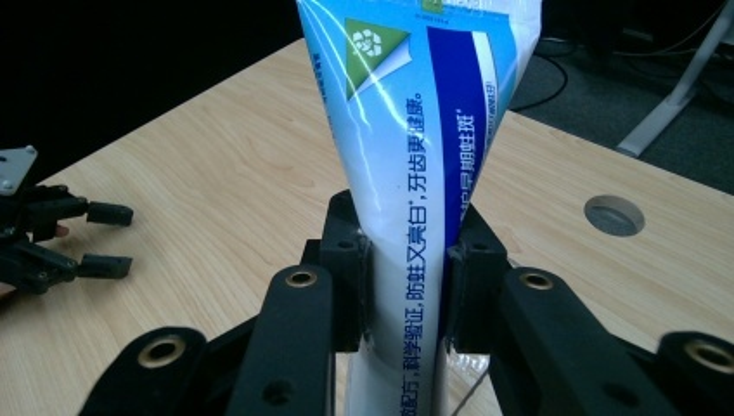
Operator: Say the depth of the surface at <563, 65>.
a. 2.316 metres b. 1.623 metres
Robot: b.
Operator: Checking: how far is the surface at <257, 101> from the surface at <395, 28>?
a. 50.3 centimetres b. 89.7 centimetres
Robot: a.
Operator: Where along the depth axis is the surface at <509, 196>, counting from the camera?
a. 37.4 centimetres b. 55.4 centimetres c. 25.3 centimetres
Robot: a.
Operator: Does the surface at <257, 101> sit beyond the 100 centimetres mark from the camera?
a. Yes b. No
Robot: b.
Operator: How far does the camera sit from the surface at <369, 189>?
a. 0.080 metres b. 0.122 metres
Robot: a.
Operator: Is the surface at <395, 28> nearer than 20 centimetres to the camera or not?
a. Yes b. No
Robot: a.
